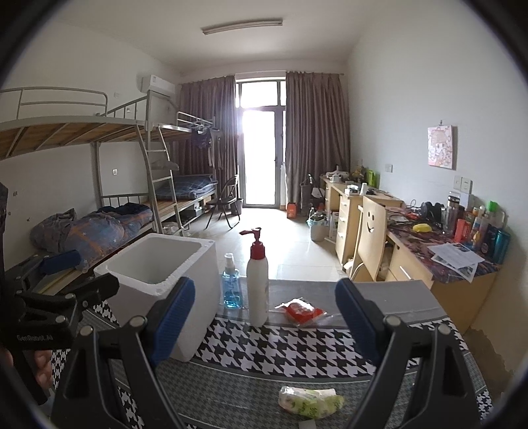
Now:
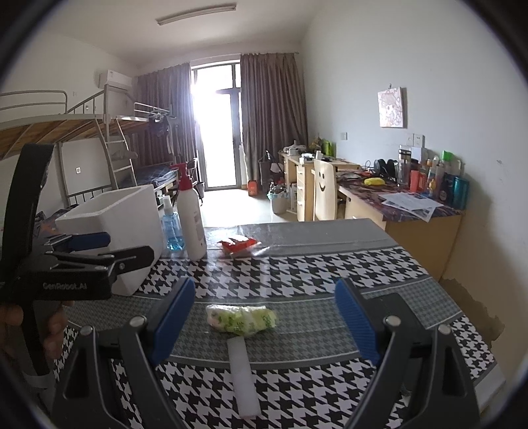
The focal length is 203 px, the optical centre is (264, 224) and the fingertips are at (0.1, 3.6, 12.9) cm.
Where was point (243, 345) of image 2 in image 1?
[313, 426]
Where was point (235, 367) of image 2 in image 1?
out of view
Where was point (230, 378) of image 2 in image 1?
out of view
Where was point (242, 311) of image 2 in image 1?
[317, 400]
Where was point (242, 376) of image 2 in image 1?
out of view
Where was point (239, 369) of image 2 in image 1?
out of view
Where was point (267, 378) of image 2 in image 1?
out of view
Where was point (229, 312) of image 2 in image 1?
[304, 398]
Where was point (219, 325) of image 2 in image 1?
[293, 409]
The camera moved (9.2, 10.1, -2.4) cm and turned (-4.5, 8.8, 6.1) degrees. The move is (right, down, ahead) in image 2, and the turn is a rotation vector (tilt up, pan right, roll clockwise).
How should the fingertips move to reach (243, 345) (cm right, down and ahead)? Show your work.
Same point in image 1: (313, 426)
Lens distortion: too large to triangulate
Estimated depth ≈ 21.0 cm
Right of the camera ≈ -2.5 cm
Down from the camera ≈ 14.4 cm
Offset = (right, down, depth) - fingertips = (-2.5, 14.4, 21.0) - (0.1, 3.6, 12.9) = (-2.6, 10.8, 8.1) cm
Is that point where the fingertips would close? no
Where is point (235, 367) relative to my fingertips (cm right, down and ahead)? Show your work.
Same point in image 1: out of view, so can't triangulate
Estimated depth ≈ 18.2 cm
Right of the camera ≈ -3.2 cm
Down from the camera ≈ 15.7 cm
Offset = (right, down, depth) - fingertips = (-3.2, 15.7, 18.2) - (0.1, 3.6, 12.9) = (-3.3, 12.1, 5.3) cm
Is that point where the fingertips would close? no
